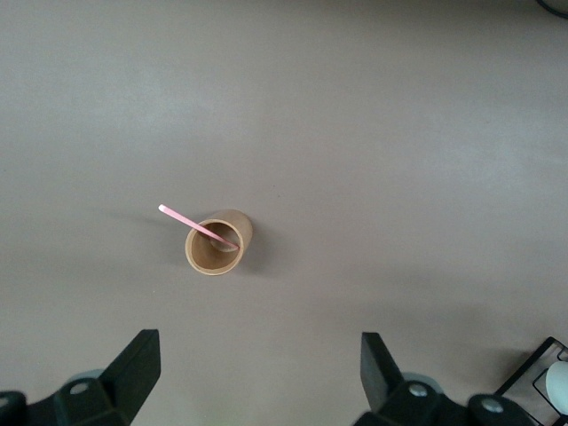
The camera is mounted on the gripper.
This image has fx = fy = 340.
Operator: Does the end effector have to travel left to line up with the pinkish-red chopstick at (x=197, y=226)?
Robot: Yep
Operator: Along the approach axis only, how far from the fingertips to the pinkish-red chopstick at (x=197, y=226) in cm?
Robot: ~30.2 cm
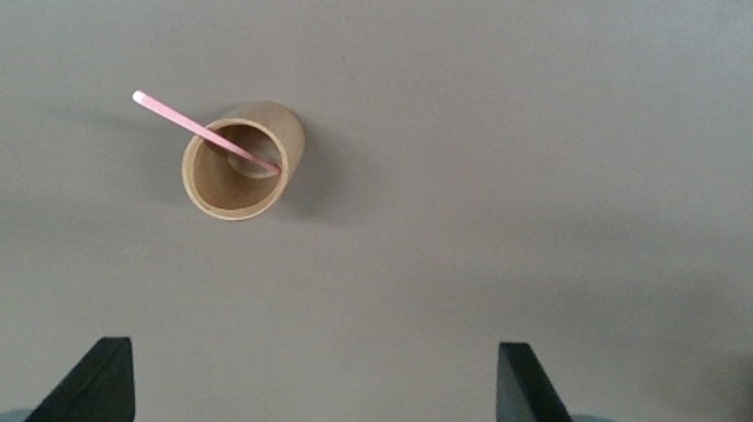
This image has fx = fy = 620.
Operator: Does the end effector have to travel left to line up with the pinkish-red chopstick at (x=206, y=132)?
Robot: Yep
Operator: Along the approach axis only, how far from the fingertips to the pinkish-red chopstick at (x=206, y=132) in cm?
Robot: ~29.8 cm
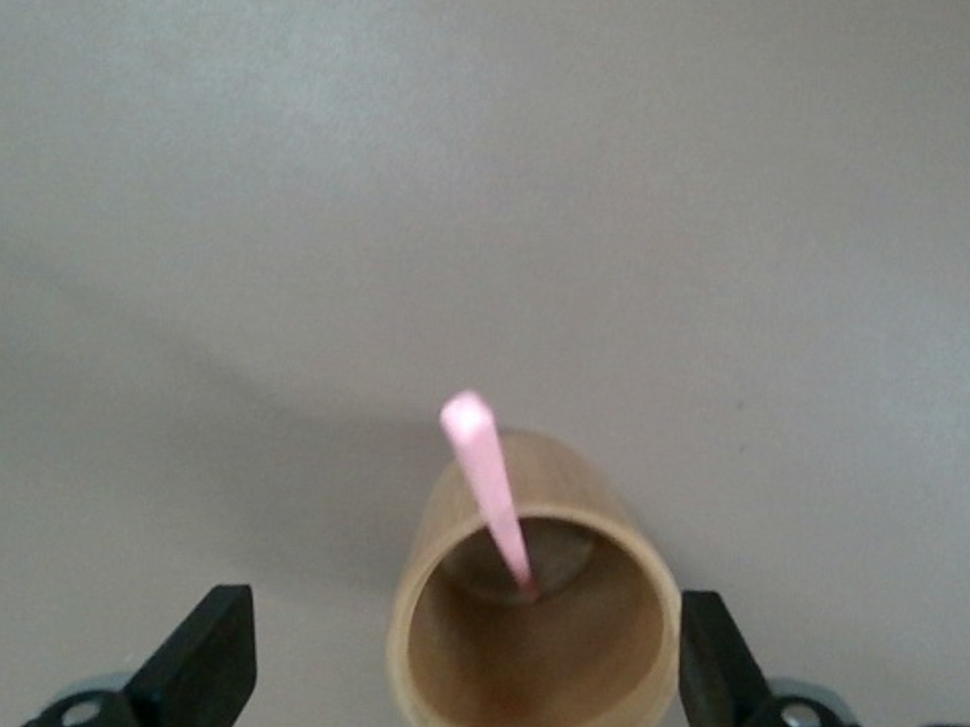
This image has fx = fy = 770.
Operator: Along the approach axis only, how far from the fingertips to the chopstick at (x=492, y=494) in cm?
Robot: ~0.6 cm
